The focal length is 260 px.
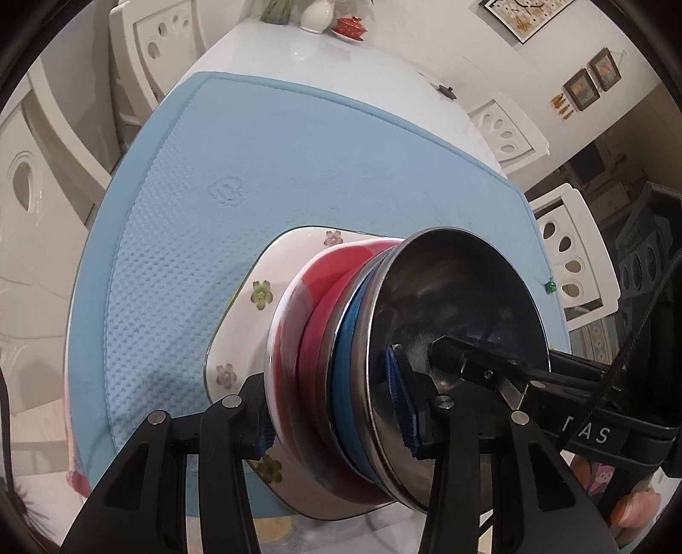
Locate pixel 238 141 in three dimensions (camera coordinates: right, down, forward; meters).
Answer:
(-0.104, -0.149, 0.230)

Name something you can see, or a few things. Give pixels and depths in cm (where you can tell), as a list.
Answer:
- red dish (350,28)
- white table (323,59): 42.6 cm
- white flowered plate (260,298): 14.4 cm
- red bowl (332,293)
- steel bowl (460,307): 14.0 cm
- blue bowl (346,341): 8.3 cm

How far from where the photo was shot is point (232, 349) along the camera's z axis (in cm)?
12.4

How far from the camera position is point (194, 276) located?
169 millimetres

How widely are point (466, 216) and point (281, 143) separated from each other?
0.905ft

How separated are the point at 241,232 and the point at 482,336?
0.189 m

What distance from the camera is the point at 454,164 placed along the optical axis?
40.5cm

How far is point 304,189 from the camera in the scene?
0.785 feet

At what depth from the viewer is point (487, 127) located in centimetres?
71.7

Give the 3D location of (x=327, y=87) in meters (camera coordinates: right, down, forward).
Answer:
(-0.020, -0.342, 0.361)

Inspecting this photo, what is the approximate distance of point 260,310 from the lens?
143mm

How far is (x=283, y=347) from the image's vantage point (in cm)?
9.0

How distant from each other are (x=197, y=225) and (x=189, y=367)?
0.109 metres

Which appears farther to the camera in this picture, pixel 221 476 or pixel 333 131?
pixel 333 131

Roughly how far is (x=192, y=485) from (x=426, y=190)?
0.398 m

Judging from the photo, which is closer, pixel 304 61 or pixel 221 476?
pixel 221 476

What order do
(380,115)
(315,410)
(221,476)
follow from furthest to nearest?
(380,115)
(315,410)
(221,476)

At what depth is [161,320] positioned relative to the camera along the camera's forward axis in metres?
0.147
